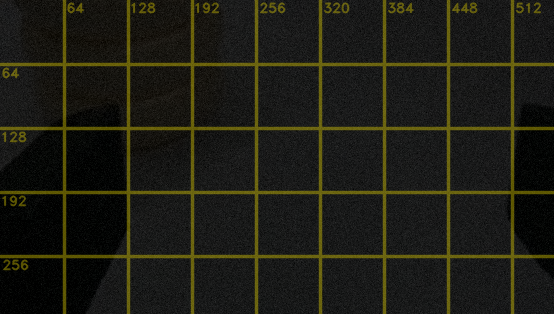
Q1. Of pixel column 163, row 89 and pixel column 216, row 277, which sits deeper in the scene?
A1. Pixel column 163, row 89.

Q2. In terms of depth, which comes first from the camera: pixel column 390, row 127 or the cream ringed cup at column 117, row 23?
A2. The cream ringed cup at column 117, row 23.

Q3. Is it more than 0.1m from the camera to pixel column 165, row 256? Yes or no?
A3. Yes.

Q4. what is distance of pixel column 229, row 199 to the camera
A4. 0.266m.

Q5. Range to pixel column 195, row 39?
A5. 0.265m.

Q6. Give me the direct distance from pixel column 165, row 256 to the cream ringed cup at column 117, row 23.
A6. 0.103m.

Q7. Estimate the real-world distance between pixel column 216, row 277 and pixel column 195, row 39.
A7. 0.113m.

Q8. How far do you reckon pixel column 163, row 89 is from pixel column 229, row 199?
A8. 0.062m.

